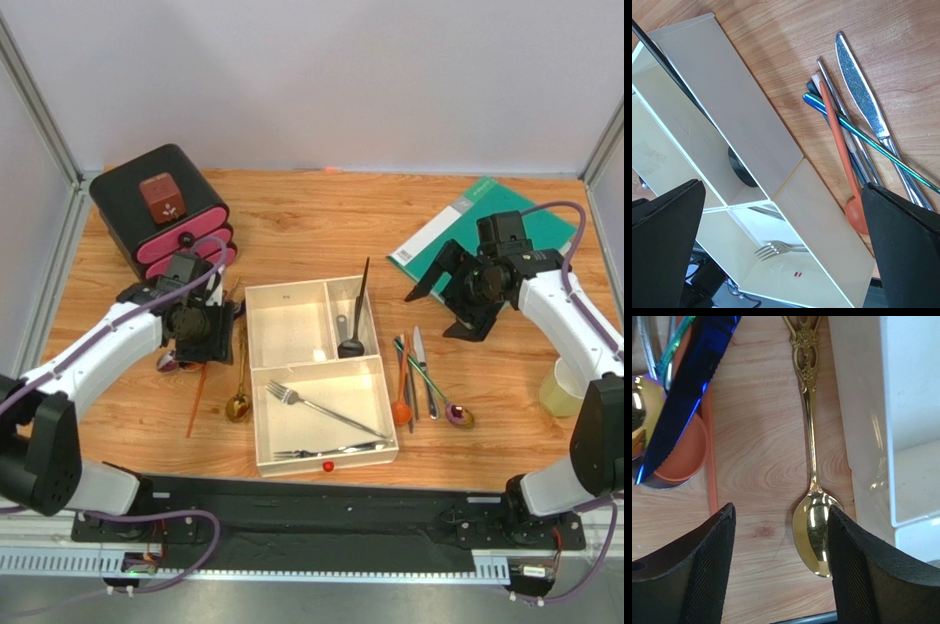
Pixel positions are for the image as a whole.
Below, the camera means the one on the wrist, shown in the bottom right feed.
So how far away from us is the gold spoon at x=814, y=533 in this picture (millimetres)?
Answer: about 218 millimetres
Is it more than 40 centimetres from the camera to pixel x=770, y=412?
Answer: no
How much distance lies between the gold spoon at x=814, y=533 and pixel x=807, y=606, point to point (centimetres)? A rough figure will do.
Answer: about 11 centimetres
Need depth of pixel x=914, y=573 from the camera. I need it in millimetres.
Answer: about 71 millimetres
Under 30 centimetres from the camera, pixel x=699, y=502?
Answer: yes
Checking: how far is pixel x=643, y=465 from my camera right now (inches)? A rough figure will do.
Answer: about 7 inches
